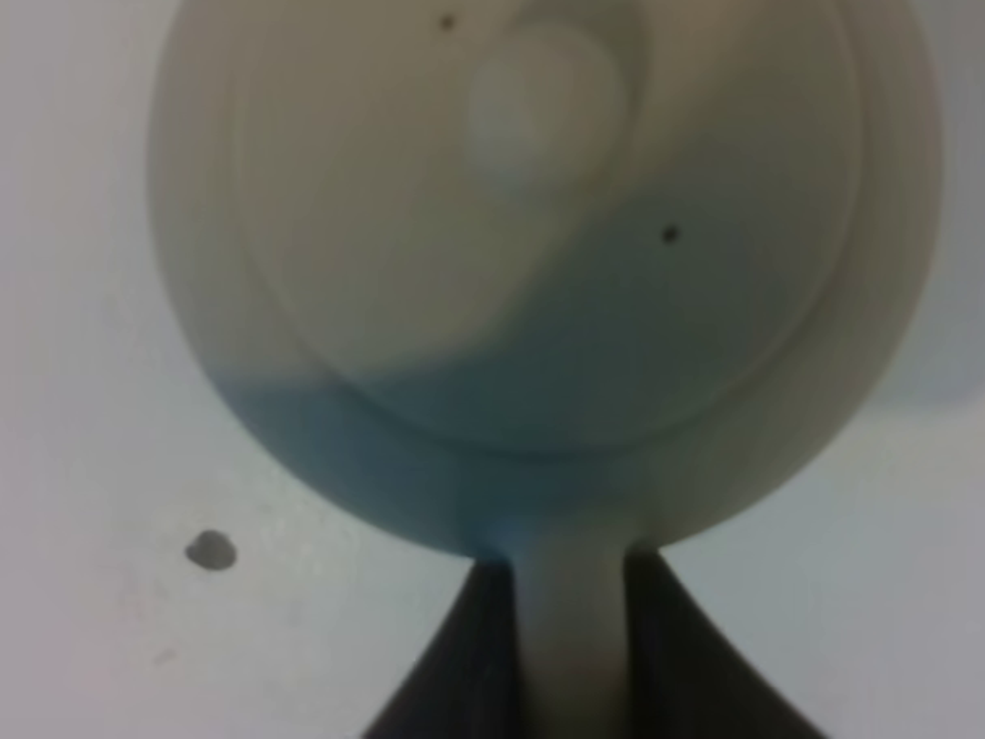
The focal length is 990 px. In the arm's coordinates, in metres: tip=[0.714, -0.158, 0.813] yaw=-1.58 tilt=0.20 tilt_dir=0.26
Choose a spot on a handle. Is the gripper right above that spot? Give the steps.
Handle: at (575, 691)
Going straight down, the gripper lands at: (543, 597)
Offset right in the picture ~ 0.003 m
Offset up in the picture ~ 0.000 m
Picture right, in the arm's axes = (cos(yaw), sin(yaw)) = (cos(-1.58), sin(-1.58)) = (-0.009, -1.000)
Picture up, in the arm's axes = (-sin(yaw), cos(yaw)) = (1.000, -0.009)
Move = offset right * picture right + offset up * picture up = 0.003 * (-0.009, -1.000) + 0.000 * (1.000, -0.009) = (0.000, -0.003) m
Goal = tip + move = (0.714, -0.158) + (0.000, -0.003) = (0.714, -0.161) m
Distance to move = sqrt(0.000**2 + (-0.003)**2) = 0.003 m
Lined up (within 0.02 m)? 0.003 < 0.02, so yes
